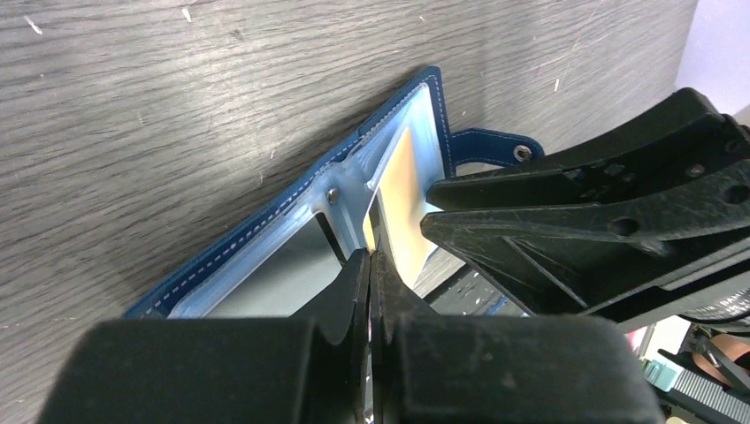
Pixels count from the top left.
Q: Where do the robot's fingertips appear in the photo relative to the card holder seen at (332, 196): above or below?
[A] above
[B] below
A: [B] below
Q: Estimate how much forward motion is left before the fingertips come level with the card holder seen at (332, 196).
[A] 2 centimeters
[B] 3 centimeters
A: [A] 2 centimeters
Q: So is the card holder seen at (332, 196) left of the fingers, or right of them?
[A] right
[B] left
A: [B] left
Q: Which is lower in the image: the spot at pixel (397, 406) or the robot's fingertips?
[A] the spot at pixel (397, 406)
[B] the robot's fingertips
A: [A] the spot at pixel (397, 406)
